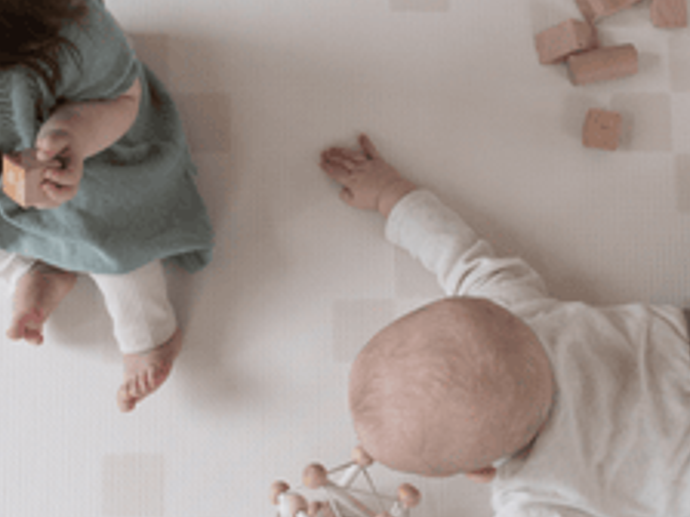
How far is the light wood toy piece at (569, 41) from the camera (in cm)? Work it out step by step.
Edge pixels: (536, 52), (594, 27)
Actual size ≈ 6.4 cm
Size in pixels = √((594 - 536)² + (52 - 27)²) = 63 px
Focal length ≈ 1050 px
Depth = focal length × actual size / size in pixels = 1050 × 6.4 / 63 = 106.7 cm
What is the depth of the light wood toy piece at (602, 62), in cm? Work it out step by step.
Edge pixels: (568, 71), (638, 58)
Actual size ≈ 7.3 cm
Size in pixels = √((638 - 568)² + (71 - 58)²) = 71 px
Depth = focal length × actual size / size in pixels = 1050 × 7.3 / 71 = 108.0 cm
